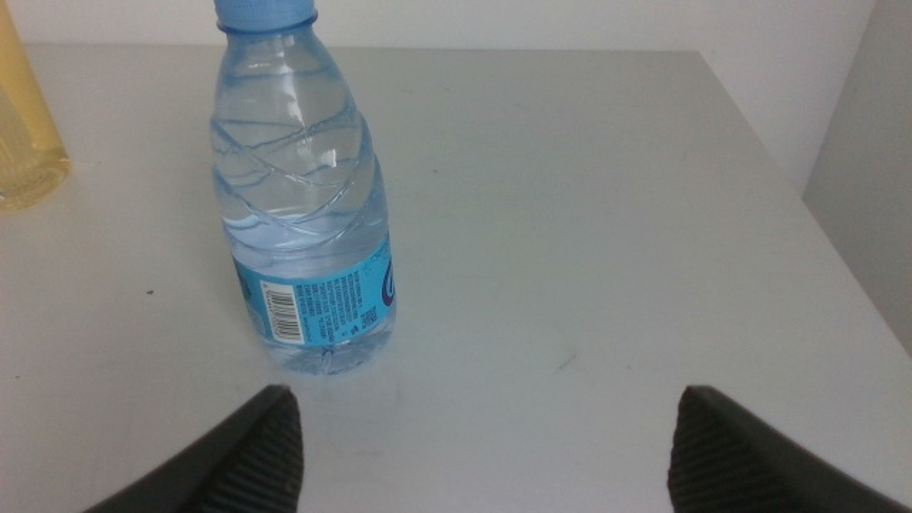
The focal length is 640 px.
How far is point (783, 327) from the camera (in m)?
0.312
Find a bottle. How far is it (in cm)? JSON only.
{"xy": [295, 170], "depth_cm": 22.5}
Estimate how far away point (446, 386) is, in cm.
28.2
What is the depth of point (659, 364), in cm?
29.3
